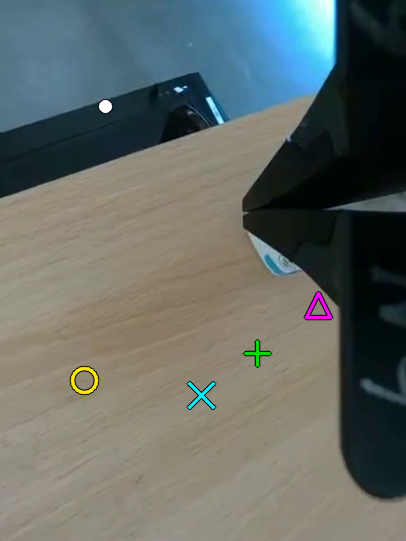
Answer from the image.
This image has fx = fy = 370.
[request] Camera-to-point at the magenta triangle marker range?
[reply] The range from the camera to the point at the magenta triangle marker is 6.3 in.
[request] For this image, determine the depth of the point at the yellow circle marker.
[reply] Along the camera's viewing axis, the point at the yellow circle marker is 5.3 in out.
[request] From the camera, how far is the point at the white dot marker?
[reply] The camera sees the point at the white dot marker at a depth of 24.7 in.
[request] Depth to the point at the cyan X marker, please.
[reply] In this image, the depth of the point at the cyan X marker is roughly 5.7 in.
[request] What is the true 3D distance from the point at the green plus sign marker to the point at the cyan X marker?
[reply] Measured point to point, the point at the green plus sign marker and the point at the cyan X marker are 1.1 in apart.
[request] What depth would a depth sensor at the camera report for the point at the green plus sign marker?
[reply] The point at the green plus sign marker is at a depth of 6.0 in.
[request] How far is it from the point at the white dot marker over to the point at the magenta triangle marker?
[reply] The direct distance between the point at the white dot marker and the point at the magenta triangle marker works out to 23.7 in.
